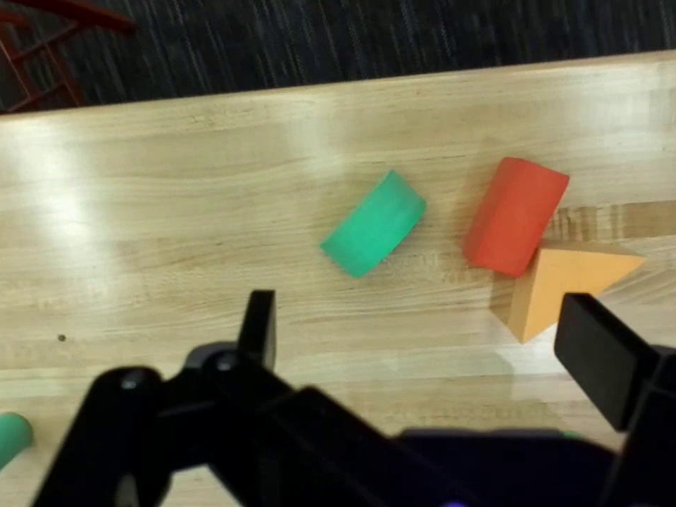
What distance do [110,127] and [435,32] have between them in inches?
42.82

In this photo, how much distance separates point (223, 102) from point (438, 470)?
344 millimetres

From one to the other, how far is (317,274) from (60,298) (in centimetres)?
21.0

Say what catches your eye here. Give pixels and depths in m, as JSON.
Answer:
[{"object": "red block", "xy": [516, 217], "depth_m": 0.352}, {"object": "green half-round block", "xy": [374, 223], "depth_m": 0.354}, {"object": "orange triangle", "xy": [566, 281], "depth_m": 0.362}]

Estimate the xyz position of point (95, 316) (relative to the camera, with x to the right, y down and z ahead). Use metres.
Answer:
(-0.198, 0.051, 0.416)

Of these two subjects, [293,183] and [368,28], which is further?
[368,28]

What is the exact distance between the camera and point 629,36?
128.5 cm

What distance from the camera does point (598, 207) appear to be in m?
0.388

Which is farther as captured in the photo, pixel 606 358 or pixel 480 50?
pixel 480 50

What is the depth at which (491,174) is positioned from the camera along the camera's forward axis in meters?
0.384

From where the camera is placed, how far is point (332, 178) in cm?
38.7

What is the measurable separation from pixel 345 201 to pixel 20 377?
1.025 ft

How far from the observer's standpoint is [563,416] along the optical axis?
0.428 metres

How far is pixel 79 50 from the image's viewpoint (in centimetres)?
131.2

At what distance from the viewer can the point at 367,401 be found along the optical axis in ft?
1.407

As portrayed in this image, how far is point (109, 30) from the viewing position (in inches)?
51.02

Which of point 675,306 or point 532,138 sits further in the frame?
point 675,306

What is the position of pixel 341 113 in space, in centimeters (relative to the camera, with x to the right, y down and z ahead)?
(0.2, -10.2, 37.5)
